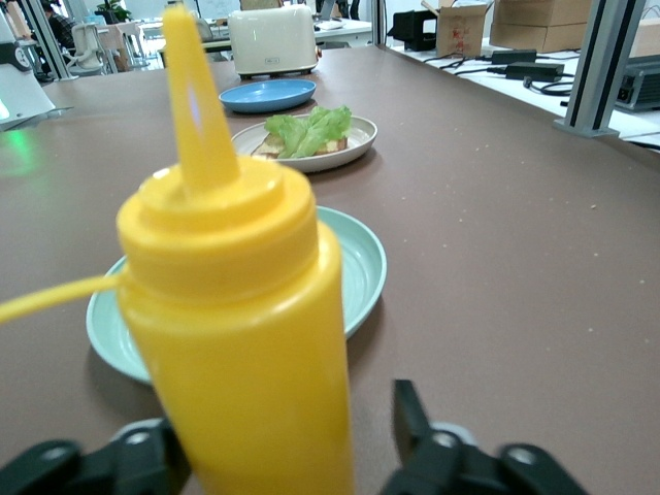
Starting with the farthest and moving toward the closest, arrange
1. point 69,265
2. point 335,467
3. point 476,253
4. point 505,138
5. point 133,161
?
point 133,161 > point 505,138 > point 69,265 > point 476,253 > point 335,467

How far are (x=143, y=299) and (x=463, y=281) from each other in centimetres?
25.5

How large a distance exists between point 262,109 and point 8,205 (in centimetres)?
43.5

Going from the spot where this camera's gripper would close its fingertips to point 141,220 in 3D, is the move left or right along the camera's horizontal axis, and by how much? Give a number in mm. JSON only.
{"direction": "left", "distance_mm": 21}

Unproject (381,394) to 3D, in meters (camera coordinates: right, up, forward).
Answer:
(0.026, -0.077, 0.212)

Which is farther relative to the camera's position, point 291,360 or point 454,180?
point 454,180

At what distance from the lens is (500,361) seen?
0.224 metres

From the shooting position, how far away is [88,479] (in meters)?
0.102

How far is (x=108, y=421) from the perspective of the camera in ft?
0.689

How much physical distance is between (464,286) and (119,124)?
0.760m

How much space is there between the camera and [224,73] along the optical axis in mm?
1212

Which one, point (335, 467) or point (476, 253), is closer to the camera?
point (335, 467)

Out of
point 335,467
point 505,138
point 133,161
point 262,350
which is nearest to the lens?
point 262,350

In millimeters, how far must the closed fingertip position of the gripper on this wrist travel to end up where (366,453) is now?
49

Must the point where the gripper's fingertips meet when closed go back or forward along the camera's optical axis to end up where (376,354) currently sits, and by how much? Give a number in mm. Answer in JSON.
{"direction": "forward", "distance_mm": 72}

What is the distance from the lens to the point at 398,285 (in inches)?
11.36

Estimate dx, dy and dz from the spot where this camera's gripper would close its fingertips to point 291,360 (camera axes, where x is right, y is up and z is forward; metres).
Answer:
(0.003, 0.040, -0.092)

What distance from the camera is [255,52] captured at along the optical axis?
108.0 cm

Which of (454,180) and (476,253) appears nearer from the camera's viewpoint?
(476,253)

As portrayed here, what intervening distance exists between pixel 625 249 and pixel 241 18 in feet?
3.483

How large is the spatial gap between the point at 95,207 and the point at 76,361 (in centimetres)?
25.5

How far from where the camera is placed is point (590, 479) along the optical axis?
0.551ft

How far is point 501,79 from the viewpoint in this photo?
87.2 cm

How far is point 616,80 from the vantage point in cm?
49.7

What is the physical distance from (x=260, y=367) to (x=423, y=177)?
407mm

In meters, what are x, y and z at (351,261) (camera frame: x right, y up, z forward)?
(0.014, -0.009, 0.299)

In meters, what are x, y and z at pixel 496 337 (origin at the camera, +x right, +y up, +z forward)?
(0.099, -0.053, 0.239)
